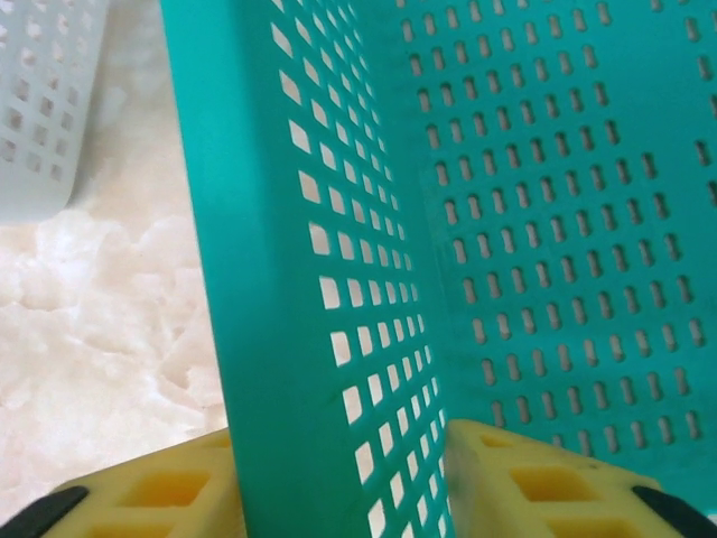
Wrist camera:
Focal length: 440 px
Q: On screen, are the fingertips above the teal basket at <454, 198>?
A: No.
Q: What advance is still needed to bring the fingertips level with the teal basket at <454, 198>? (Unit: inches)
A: Around 3.5 in forward.
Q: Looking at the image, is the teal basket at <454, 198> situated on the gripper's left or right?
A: I'd say right.
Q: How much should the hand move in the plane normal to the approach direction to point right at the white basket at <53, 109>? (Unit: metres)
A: It's 0.118 m to the left and 0.056 m up.
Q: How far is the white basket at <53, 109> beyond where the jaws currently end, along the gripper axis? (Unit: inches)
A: The white basket at <53, 109>: 4.3 in.
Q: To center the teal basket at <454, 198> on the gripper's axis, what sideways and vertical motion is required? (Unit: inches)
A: In the end effector's frame, pointing the fingers straight at the teal basket at <454, 198> calls for a shift of 1.4 in to the right and 1.0 in up.
